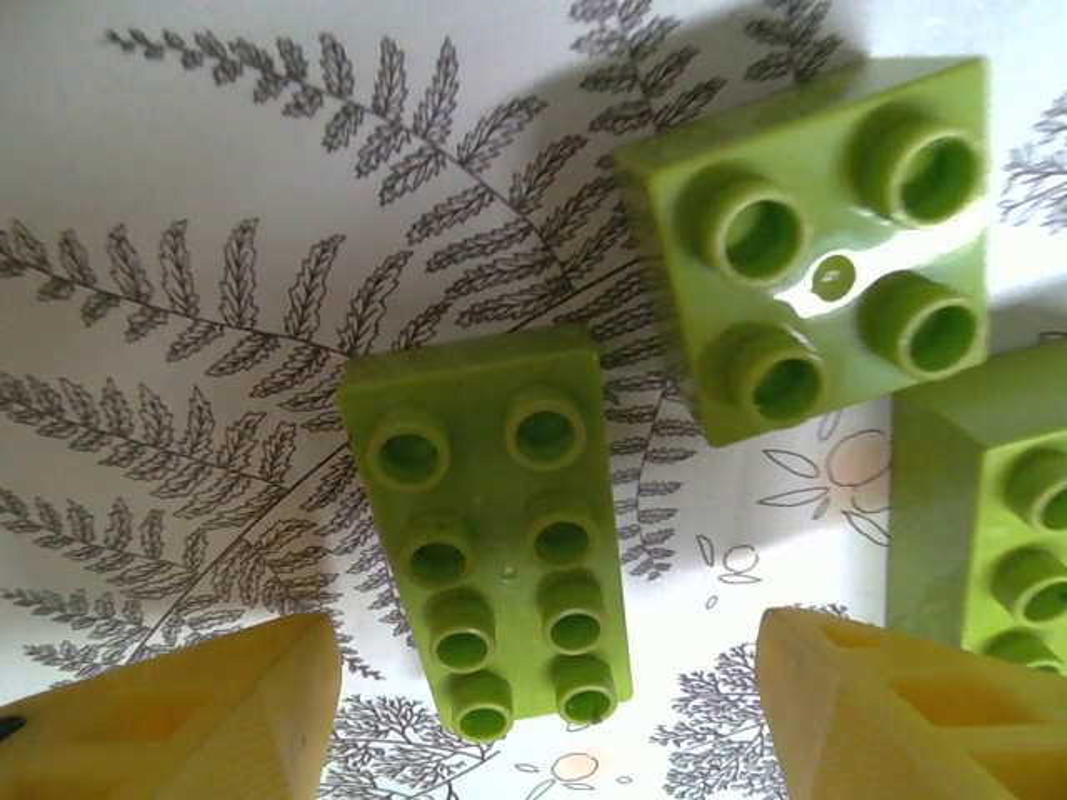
### How far should the jaws open to grab the green lego located at (494, 534)? Measure in cm. No need to be exact. Digits only.
3

### Quick one: depth of the green lego located at (494, 534)? Measure in cm. No need to be exact. Digits only.
9

